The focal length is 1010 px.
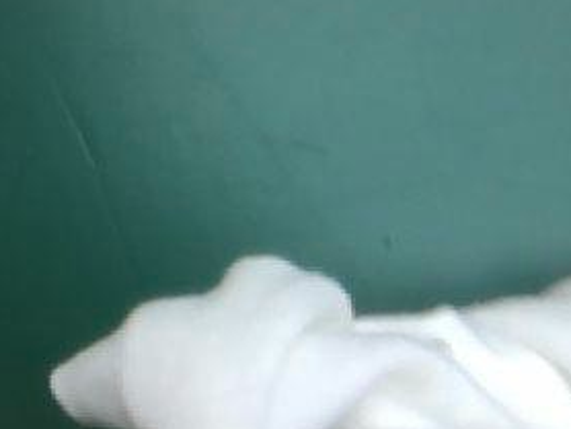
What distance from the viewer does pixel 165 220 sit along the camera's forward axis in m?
0.21

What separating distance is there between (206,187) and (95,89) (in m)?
0.03

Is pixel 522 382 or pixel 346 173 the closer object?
pixel 522 382

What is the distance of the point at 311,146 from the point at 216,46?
0.095ft

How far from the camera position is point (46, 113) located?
0.686 ft

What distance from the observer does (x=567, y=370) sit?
0.14m

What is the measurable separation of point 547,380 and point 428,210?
72mm

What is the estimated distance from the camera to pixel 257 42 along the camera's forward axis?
0.694 ft

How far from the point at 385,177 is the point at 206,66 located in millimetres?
44

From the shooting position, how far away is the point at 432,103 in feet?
0.69

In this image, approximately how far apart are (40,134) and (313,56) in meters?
0.06

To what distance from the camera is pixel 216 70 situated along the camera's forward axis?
21.1cm

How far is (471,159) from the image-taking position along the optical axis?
0.691ft

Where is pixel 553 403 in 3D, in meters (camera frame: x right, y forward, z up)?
(0.036, 0.141, -0.026)

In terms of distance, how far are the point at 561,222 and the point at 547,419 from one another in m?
0.08

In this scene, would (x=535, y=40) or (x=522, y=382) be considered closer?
(x=522, y=382)

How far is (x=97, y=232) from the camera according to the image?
0.681 ft

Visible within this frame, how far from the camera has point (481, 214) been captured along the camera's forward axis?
0.21m

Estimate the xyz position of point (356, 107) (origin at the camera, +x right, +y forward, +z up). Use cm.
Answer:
(1.4, 21.1, 2.2)

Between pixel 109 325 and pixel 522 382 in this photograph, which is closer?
pixel 522 382

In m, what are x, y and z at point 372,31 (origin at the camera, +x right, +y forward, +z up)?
(0.018, 0.212, 0.038)
